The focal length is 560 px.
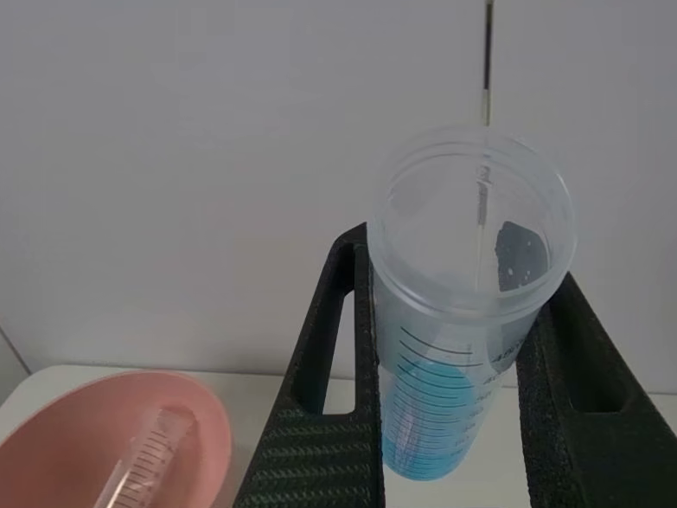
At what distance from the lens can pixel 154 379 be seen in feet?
1.294

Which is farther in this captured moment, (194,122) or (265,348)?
(265,348)

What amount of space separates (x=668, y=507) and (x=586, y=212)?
0.970ft

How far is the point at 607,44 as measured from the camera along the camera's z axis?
0.887 feet

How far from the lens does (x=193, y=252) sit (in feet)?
1.348

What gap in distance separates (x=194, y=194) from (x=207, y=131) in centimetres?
4.9

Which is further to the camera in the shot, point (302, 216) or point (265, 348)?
point (265, 348)

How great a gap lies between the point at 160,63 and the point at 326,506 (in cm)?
31.1

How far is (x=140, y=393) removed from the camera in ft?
1.309

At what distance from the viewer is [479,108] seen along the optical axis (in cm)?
30.5

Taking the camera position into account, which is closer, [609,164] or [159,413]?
[609,164]

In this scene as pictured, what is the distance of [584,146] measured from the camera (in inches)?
11.98

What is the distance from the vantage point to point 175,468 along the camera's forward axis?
0.385 metres

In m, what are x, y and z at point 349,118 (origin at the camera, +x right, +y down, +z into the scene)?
(0.007, -0.078, 0.325)

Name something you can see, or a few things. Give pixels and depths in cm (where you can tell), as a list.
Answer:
- pink bowl (38, 453): 37.7 cm
- clear graduated tube (136, 479)

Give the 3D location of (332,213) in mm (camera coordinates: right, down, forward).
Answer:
(-3, -26, 367)

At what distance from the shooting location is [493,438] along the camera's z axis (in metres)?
0.399

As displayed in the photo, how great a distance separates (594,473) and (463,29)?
0.261 meters
